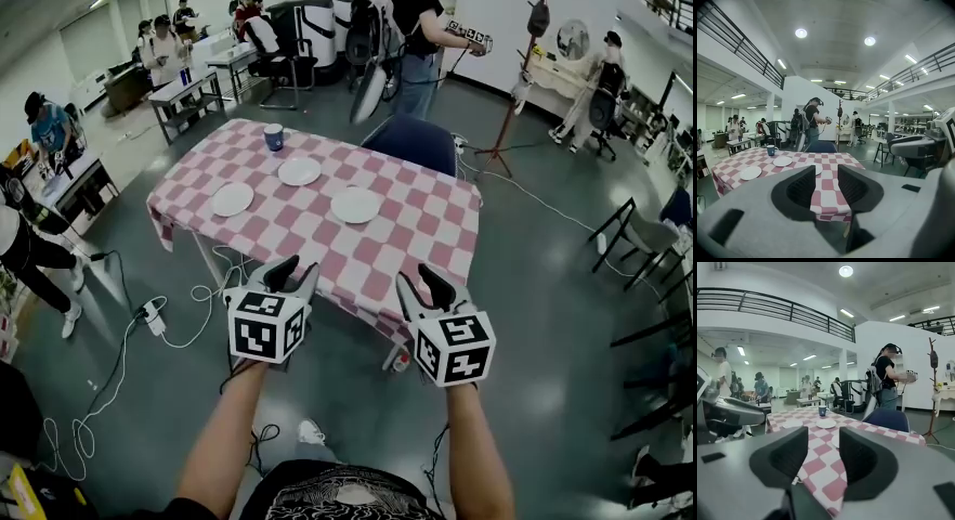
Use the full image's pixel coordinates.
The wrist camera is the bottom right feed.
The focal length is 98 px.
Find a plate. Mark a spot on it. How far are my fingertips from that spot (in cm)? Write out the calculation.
Where the fingertips would meet: at (817, 425), depth ≈ 10.7 cm
Plate: at (824, 424), depth ≈ 71.1 cm
Ahead = object depth − fingertip depth = 71.1 − 10.7 = 60.4 cm
Right of the fingertips ≈ 2.0 cm
Down from the fingertips ≈ 29.0 cm
Straight-line distance = √(ahead² + right² + down²) = √(60.4² + 2.0² + 29.0²) = 67.0 cm
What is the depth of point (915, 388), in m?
2.436
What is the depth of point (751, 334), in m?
2.658
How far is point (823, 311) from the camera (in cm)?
357.4
